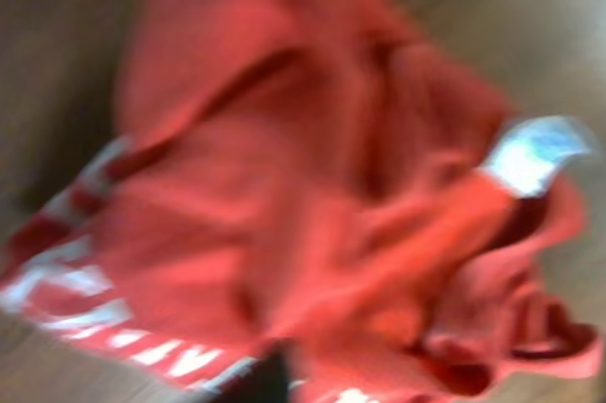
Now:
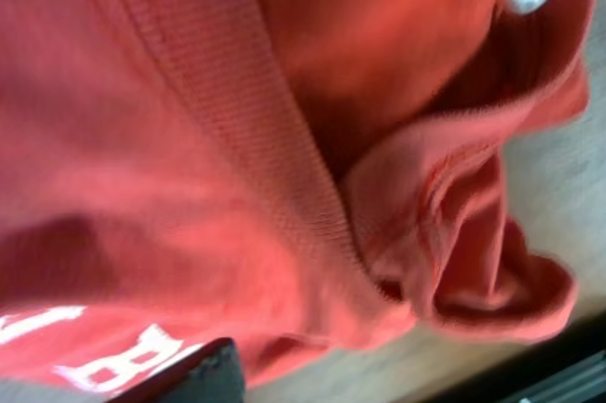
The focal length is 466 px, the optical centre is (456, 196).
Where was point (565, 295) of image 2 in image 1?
[596, 343]
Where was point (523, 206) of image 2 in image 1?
[570, 291]
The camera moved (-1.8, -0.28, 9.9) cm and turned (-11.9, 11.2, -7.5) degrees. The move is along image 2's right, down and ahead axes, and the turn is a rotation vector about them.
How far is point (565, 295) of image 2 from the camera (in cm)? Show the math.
In image 1: (596, 343)
Lens distortion: small
Corrected for the turn = (596, 343) rotated by (11.9, -11.2, 7.5) degrees = (485, 248)
Shift in x = 485 - 565 = -80 px
Pixels from centre = 485 - 456 = 29 px
Depth = (focal length * move right - pixels from centre * move ahead) / shift = (466 * (-1.8) - 29 * 9.9) / (-80) = (-838.8 - 287.1) / (-80) = -1125.9 / (-80) = 14.1 cm
